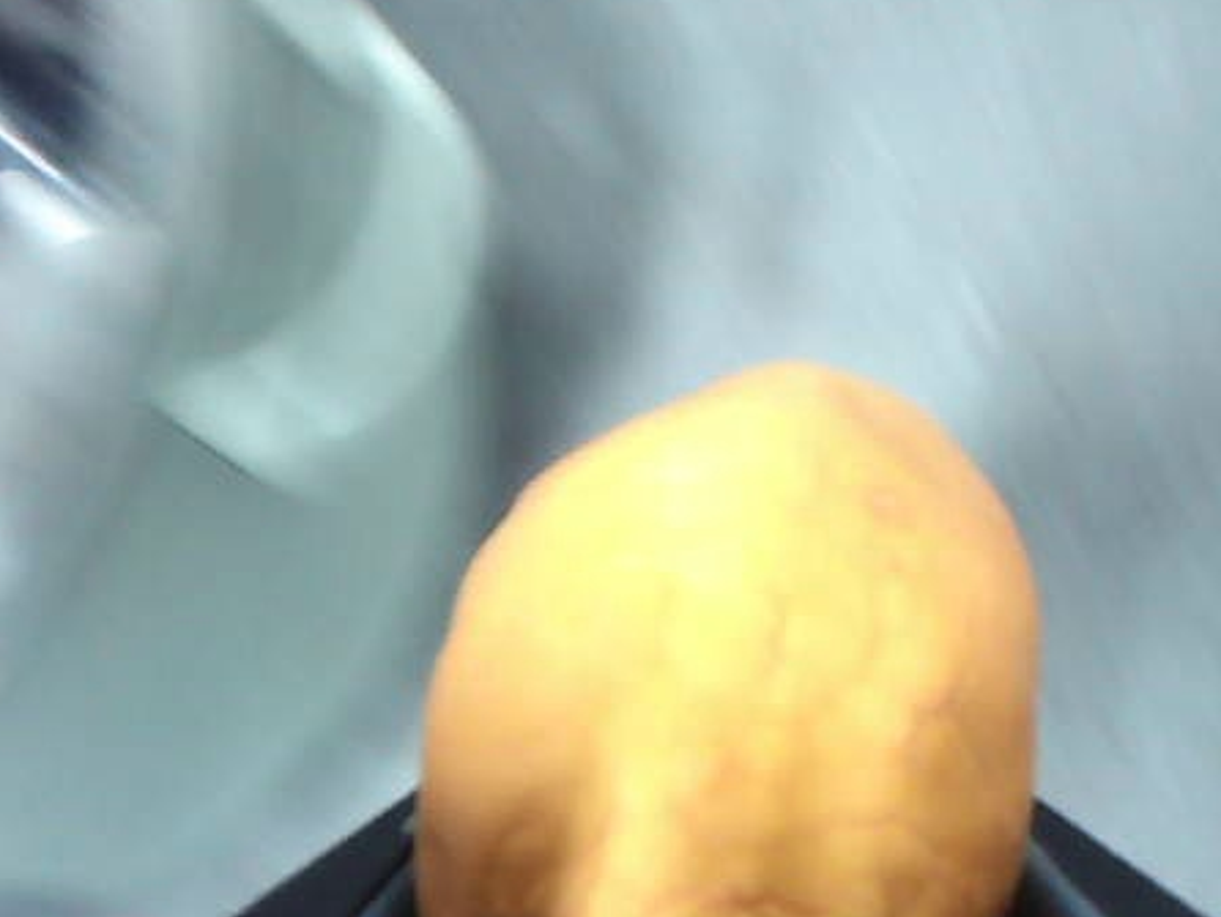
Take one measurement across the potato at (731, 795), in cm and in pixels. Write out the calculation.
Actual size ≈ 5.0 cm
Edges: (420, 795), (1033, 795)
Apparent size = 1033 − 420 = 613 px
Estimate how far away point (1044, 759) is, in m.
0.272
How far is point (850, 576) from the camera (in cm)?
8.9
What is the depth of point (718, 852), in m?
0.081
